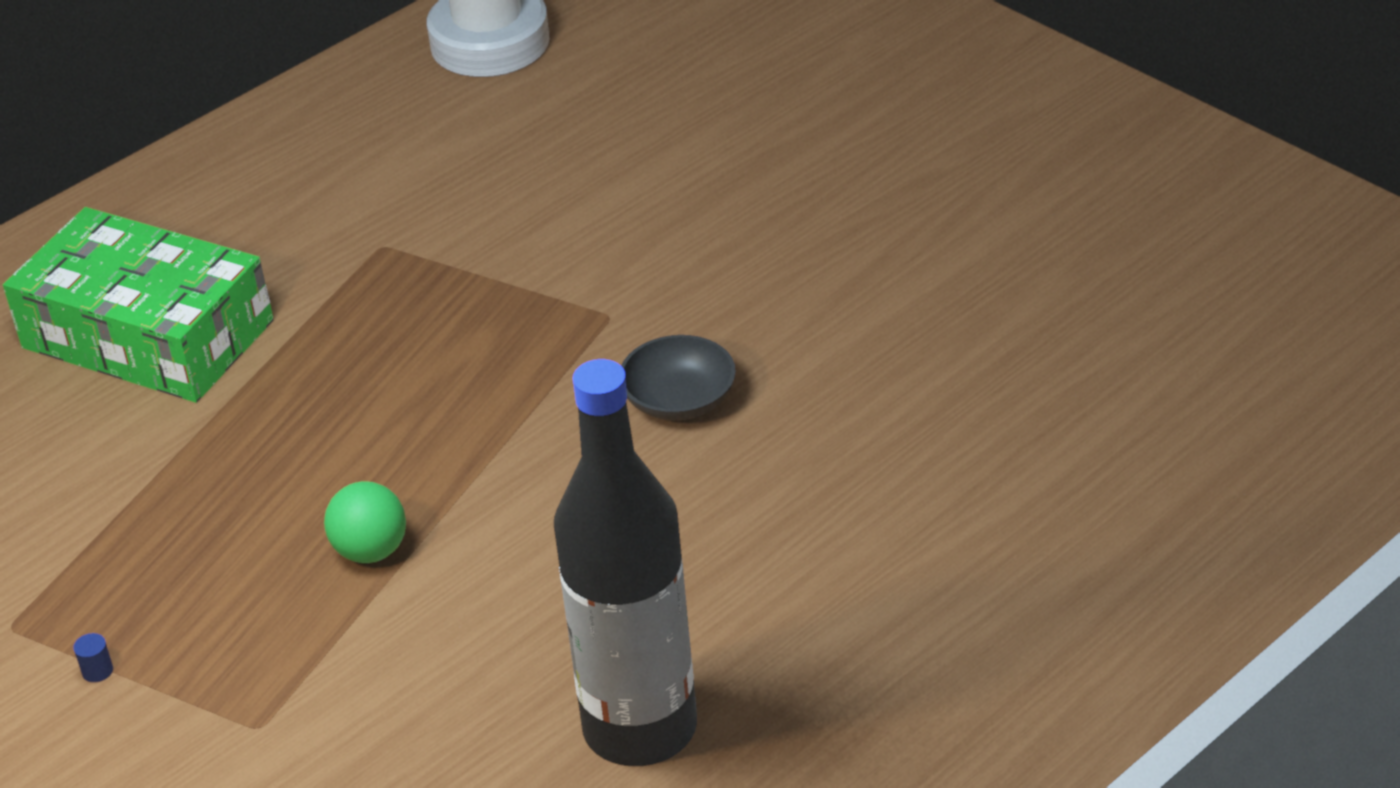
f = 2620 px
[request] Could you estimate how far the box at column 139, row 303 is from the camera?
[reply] 6.5 ft
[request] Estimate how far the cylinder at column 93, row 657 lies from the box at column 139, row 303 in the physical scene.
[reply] 1.1 ft
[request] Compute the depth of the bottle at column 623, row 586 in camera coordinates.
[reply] 5.2 ft
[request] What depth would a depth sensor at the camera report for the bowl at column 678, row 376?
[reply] 6.5 ft
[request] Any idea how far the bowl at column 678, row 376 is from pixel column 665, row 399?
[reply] 0.1 ft
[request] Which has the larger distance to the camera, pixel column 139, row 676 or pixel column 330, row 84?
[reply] pixel column 330, row 84
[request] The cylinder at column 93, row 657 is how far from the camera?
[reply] 5.8 ft
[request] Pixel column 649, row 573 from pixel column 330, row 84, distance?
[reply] 2.8 ft
